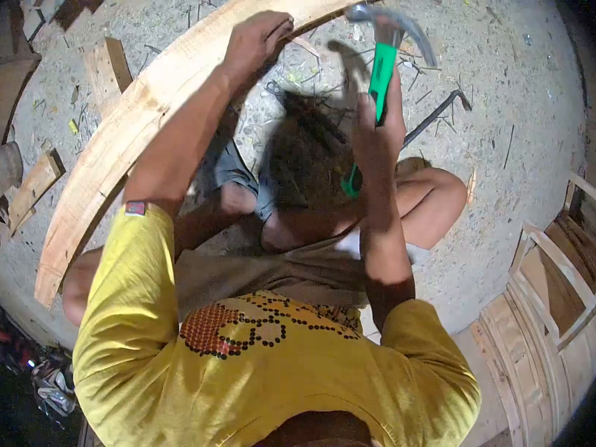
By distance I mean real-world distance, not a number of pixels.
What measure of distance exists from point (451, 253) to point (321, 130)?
749mm

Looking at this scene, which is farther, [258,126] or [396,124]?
[258,126]

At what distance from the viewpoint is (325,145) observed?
1.690 feet

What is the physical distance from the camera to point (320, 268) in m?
0.448

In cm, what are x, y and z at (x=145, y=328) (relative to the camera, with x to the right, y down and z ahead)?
(-13.4, 9.6, 15.4)

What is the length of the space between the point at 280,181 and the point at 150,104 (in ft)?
1.065

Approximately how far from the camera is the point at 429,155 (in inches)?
22.60

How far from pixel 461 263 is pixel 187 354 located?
3.667ft

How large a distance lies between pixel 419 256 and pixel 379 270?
0.555 meters

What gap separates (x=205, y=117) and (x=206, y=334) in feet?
0.909

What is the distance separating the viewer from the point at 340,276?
44.5cm

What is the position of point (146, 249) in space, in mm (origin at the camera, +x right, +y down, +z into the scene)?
(-149, 27, 189)

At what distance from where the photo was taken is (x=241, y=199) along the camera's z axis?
1.576ft

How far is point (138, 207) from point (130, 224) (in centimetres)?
2.2

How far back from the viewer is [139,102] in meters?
0.324

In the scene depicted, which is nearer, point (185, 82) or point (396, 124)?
point (396, 124)

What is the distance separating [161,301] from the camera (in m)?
0.186

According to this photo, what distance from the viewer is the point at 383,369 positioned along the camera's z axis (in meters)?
0.201

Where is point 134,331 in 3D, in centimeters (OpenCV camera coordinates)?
(-14.0, 9.7, 14.5)

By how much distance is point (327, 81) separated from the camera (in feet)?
1.474
